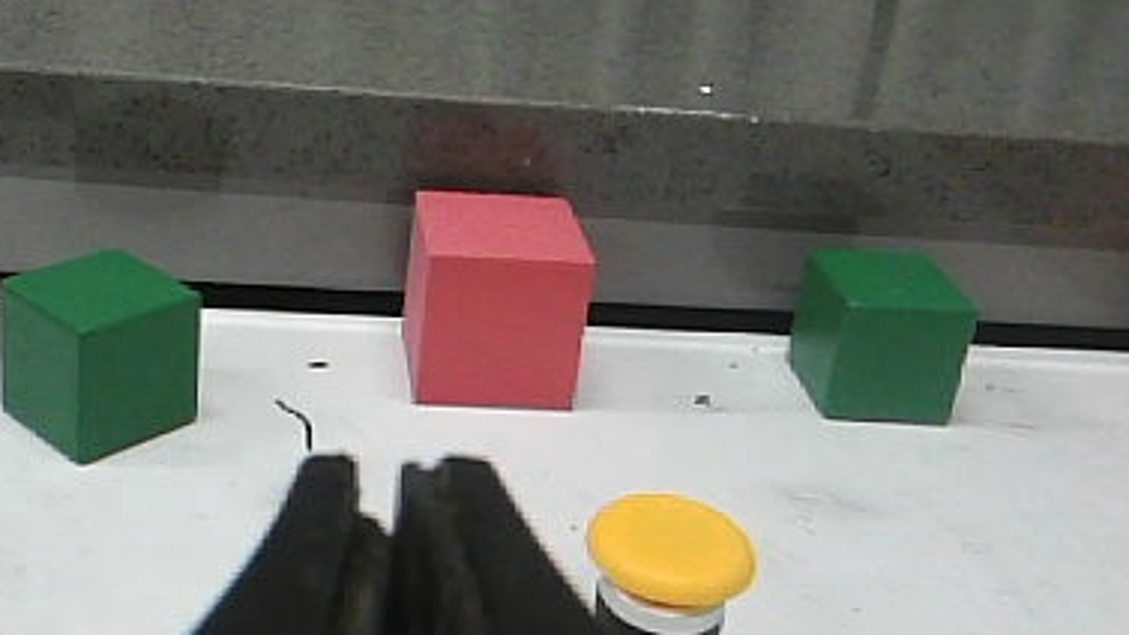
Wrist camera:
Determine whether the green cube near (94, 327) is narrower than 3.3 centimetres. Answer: Nope
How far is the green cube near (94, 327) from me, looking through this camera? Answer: About 46.3 centimetres.
